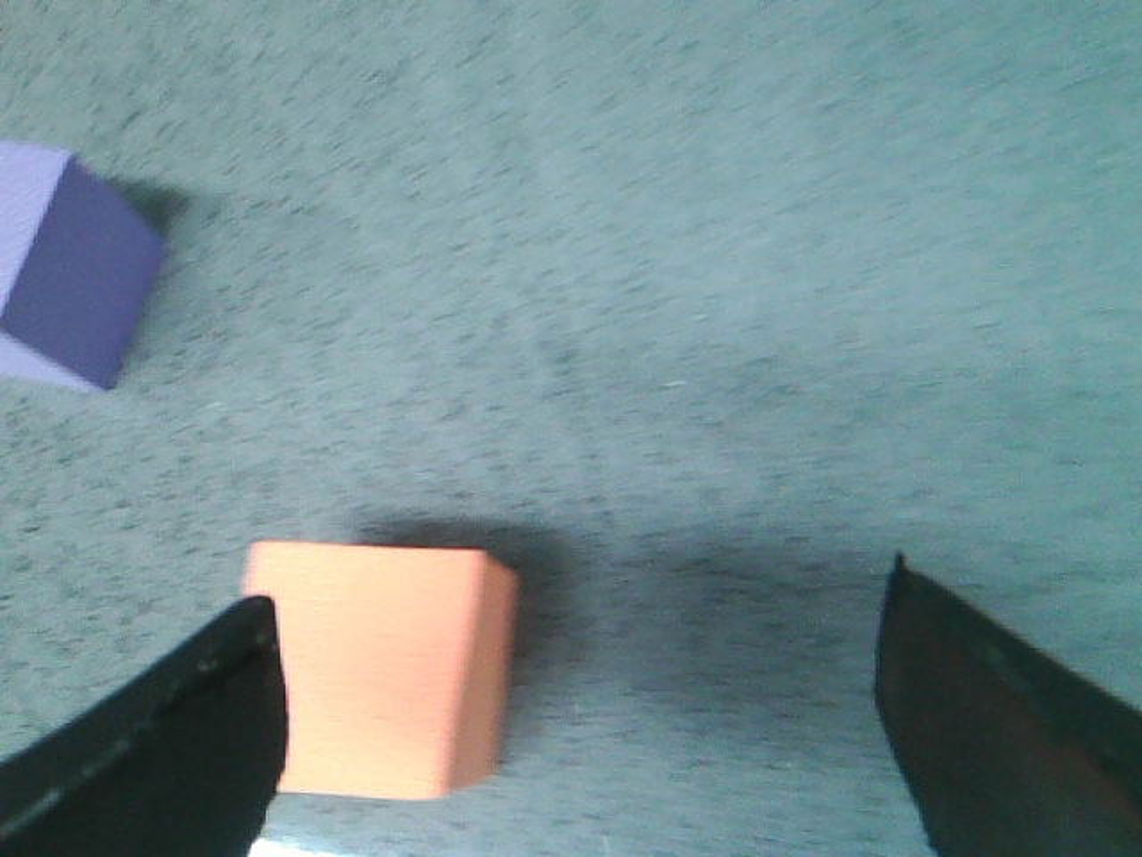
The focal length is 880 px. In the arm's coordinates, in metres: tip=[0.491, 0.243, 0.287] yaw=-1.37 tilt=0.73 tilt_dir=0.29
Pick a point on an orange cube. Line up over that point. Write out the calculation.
Orange cube: pixel (395, 634)
Going straight down, the gripper lands at: (635, 706)
Offset right in the picture ≈ -0.057 m
Offset up in the picture ≈ 0.016 m
Picture right, in the arm's axes = (cos(yaw), sin(yaw)) = (cos(-1.37), sin(-1.37)) = (0.199, -0.980)
Picture up, in the arm's axes = (-sin(yaw), cos(yaw)) = (0.980, 0.199)
Move = offset right × picture right + offset up × picture up = -0.057 × (0.199, -0.980) + 0.016 × (0.980, 0.199) = (0.004, 0.059) m
Goal = tip + move = (0.491, 0.243) + (0.004, 0.059) = (0.495, 0.302) m
Distance to move = √(0.004² + 0.059²) = 0.059 m
Lined up before moving (within 0.02 m)? 0.059 ≥ 0.02, so no
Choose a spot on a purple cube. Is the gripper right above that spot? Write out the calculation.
Purple cube: pixel (81, 257)
Going straight down, the gripper lands at: (635, 706)
Offset right in the picture ≈ -0.166 m
Offset up in the picture ≈ 0.136 m
Picture right, in the arm's axes = (cos(yaw), sin(yaw)) = (cos(-1.37), sin(-1.37)) = (0.199, -0.980)
Picture up, in the arm's axes = (-sin(yaw), cos(yaw)) = (0.980, 0.199)
Move = offset right × picture right + offset up × picture up = -0.166 × (0.199, -0.980) + 0.136 × (0.980, 0.199) = (0.100, 0.190) m
Goal = tip + move = (0.491, 0.243) + (0.100, 0.190) = (0.591, 0.433) m
Distance to move = √(0.100² + 0.190²) = 0.215 m
Lined up (within 0.02 m)? 0.215 ≥ 0.02, so no
